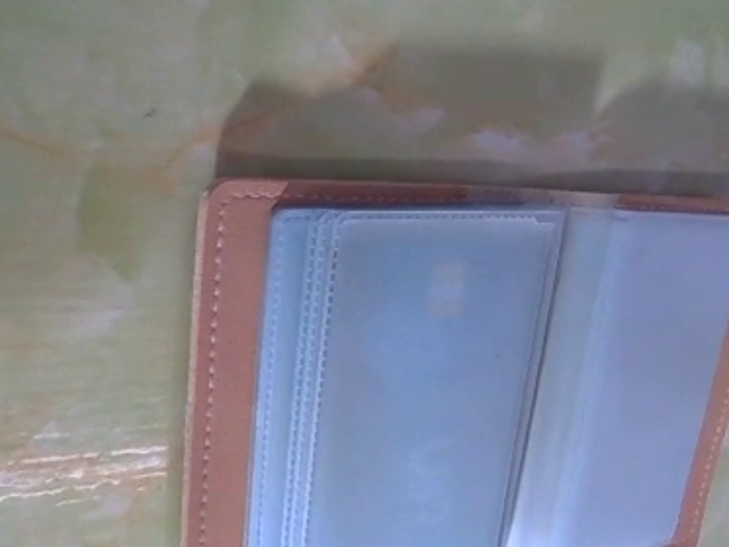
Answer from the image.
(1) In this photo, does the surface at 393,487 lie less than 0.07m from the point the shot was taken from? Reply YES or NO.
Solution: NO
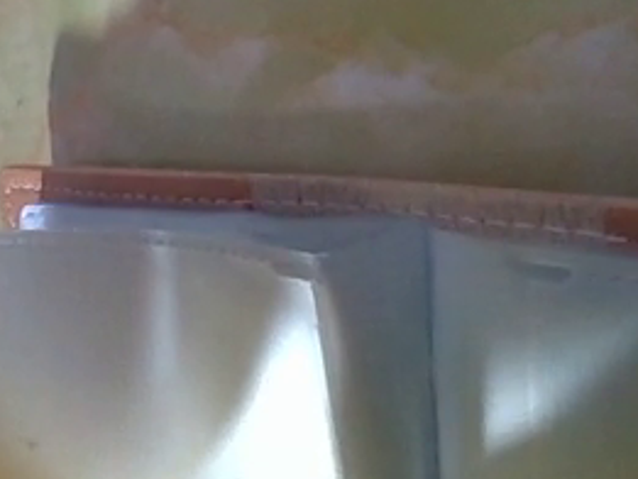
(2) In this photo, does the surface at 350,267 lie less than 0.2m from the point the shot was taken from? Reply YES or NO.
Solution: YES
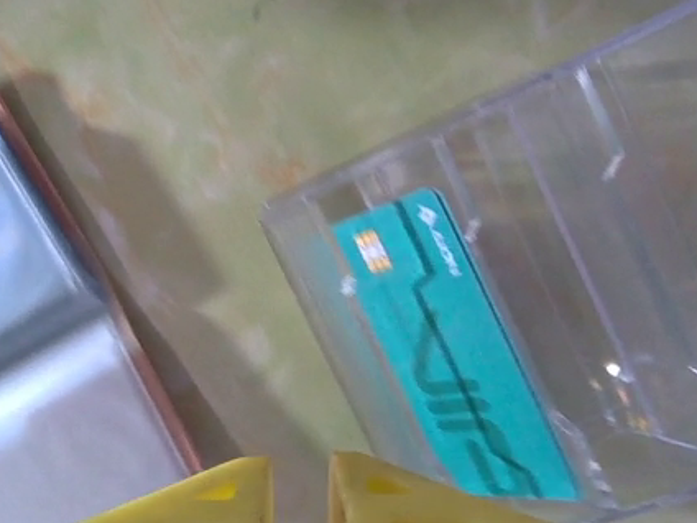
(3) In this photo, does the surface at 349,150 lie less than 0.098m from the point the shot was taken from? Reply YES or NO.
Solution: NO
